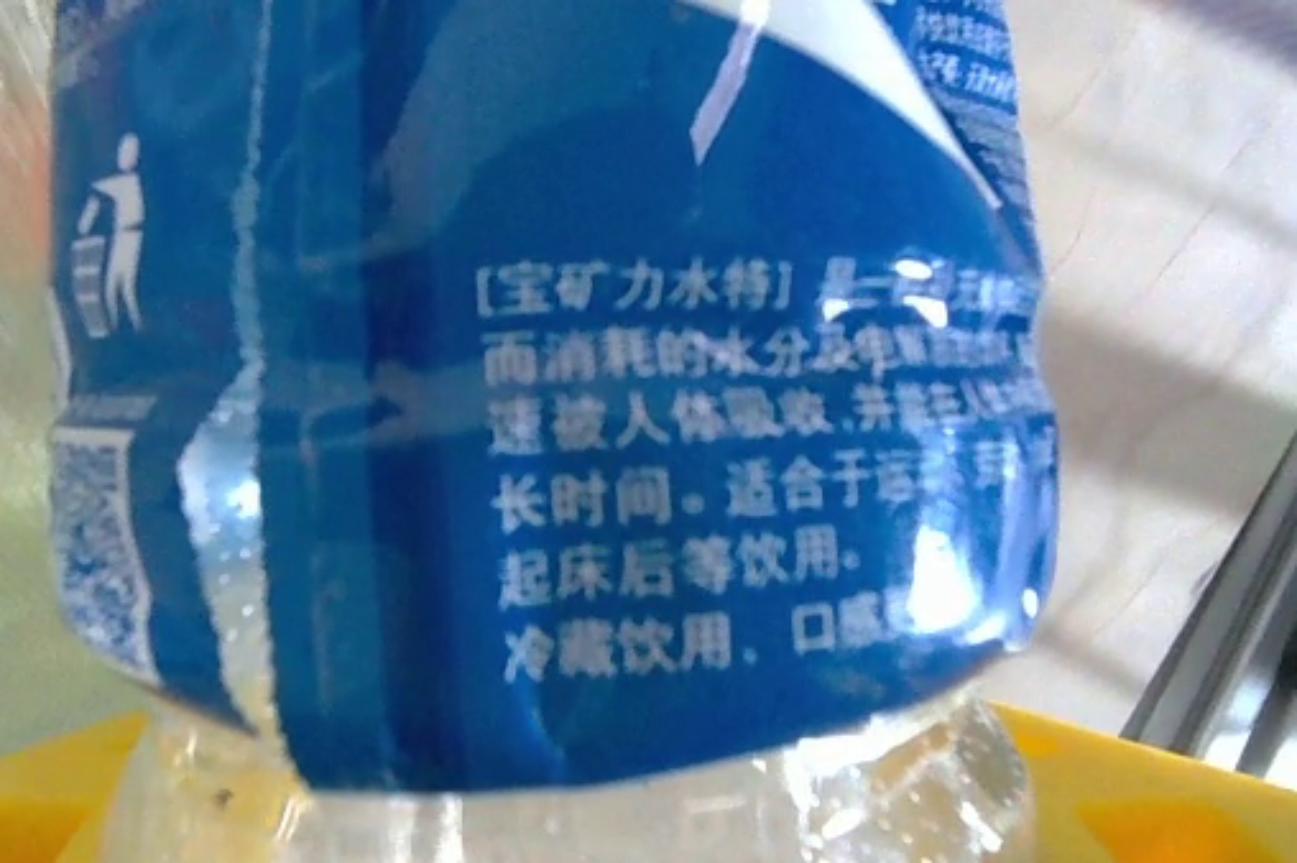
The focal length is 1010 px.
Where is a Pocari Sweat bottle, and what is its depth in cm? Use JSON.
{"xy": [555, 496], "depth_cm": 5.5}
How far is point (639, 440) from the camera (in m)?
0.056
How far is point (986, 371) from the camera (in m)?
0.066
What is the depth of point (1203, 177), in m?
0.481
